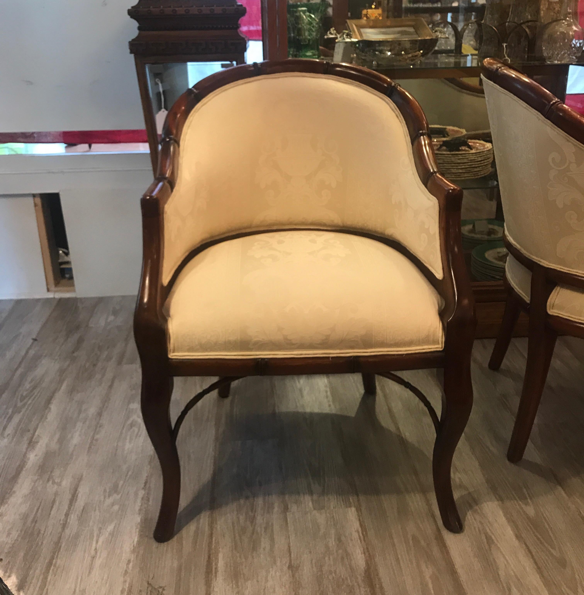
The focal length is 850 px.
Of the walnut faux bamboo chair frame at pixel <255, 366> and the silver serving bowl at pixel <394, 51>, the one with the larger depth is the silver serving bowl.
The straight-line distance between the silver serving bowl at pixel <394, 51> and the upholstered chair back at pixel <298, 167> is 0.50m.
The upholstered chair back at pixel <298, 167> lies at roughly 1.82m from the camera.
